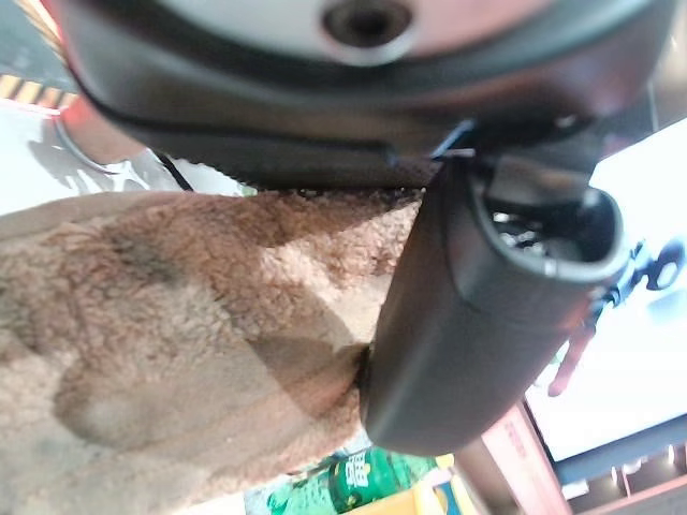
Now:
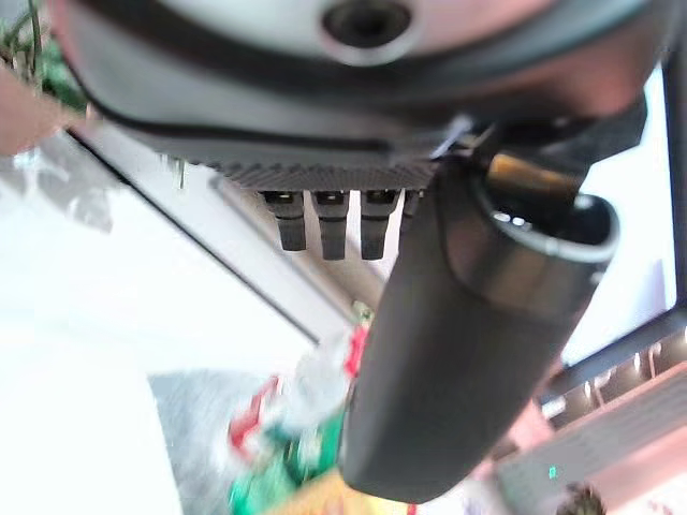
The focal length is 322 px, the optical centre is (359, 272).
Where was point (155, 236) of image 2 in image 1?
hidden
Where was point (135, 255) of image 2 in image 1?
hidden
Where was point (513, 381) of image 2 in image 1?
on the gripper
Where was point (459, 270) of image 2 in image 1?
on the gripper
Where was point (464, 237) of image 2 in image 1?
on the gripper
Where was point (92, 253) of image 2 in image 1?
hidden
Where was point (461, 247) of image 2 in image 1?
on the gripper
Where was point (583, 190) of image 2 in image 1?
on the gripper
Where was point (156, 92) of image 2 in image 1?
on the gripper
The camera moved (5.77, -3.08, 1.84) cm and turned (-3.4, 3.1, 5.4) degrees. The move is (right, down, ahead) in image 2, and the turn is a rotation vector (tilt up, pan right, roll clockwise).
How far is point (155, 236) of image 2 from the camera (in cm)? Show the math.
Match in image 1: hidden, so can't triangulate
Estimated depth ≈ 117.8 cm
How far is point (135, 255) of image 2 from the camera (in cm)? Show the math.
Match in image 1: hidden, so can't triangulate
Estimated depth ≈ 104.2 cm
